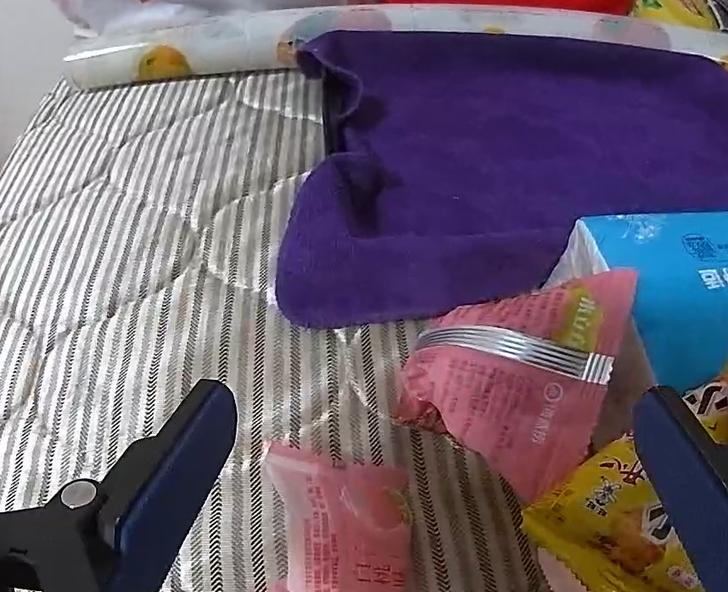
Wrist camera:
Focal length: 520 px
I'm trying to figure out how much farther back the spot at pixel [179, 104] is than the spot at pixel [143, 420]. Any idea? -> It's 13.8 centimeters deeper.
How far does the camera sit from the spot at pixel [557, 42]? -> It's about 34.6 centimeters away.
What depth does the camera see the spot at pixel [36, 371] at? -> Somewhere near 21.8 centimeters.
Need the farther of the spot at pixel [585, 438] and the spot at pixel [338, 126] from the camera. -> The spot at pixel [338, 126] is further away.
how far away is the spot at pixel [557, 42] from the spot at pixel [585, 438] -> They're about 32.2 centimeters apart.
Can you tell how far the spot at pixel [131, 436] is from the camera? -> Roughly 20.1 centimeters from the viewpoint.
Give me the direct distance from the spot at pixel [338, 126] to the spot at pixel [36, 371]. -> Close to 21.1 centimeters.
